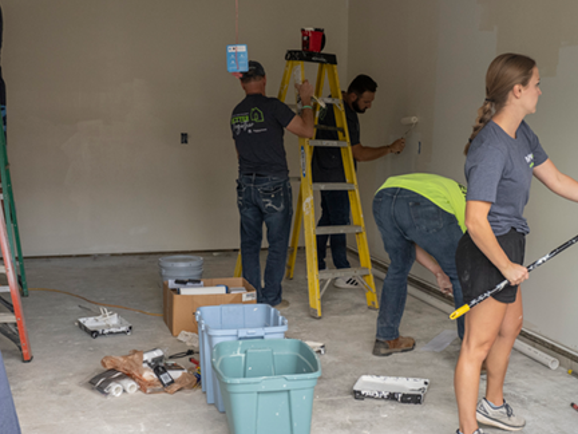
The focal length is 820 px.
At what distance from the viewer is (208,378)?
361 centimetres

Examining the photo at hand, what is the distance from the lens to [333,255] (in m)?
5.74

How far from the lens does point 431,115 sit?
5685 mm

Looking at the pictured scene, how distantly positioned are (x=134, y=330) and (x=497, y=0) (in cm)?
286

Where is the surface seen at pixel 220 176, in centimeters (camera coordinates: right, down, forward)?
(-61, -36, 751)

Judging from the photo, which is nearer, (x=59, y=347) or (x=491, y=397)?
(x=491, y=397)

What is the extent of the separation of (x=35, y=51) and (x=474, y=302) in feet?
17.0

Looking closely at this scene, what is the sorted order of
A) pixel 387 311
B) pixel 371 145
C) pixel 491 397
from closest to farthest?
pixel 491 397 < pixel 387 311 < pixel 371 145

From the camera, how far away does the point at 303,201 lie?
5.48m

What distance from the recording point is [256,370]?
333 cm

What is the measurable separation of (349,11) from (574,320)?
4291 millimetres

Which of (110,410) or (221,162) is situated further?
(221,162)

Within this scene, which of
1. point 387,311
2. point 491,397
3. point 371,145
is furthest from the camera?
point 371,145

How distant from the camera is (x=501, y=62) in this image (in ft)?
9.51

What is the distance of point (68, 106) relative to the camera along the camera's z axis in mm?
7123

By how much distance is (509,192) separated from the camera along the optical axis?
291 centimetres

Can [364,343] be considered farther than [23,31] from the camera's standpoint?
No

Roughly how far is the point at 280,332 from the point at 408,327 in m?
1.70

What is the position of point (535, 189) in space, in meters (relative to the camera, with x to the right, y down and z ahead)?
(1.34, -0.15, 4.39)

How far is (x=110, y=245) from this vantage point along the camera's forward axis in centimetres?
732

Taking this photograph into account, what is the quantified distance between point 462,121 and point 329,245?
50.7 inches

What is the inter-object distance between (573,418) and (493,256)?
3.65 ft

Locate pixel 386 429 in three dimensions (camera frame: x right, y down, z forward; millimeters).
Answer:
(402, 878, 3321)
